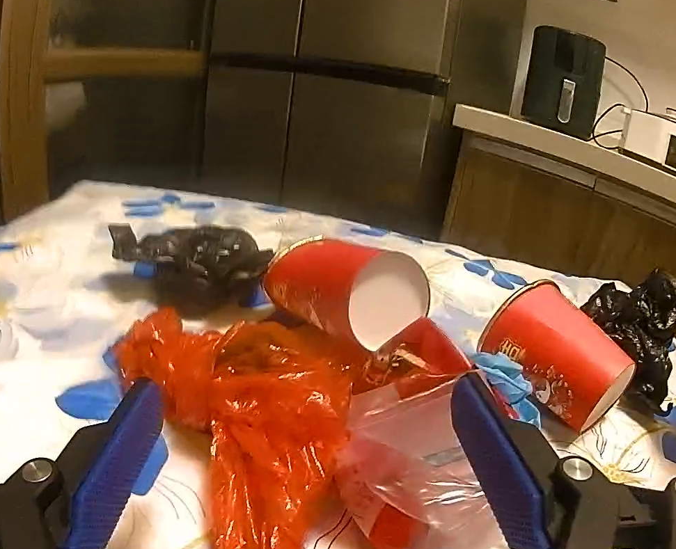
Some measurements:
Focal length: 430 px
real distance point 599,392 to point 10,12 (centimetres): 117
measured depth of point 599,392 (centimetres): 19
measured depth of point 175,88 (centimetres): 115
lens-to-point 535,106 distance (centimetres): 104
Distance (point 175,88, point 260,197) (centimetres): 45
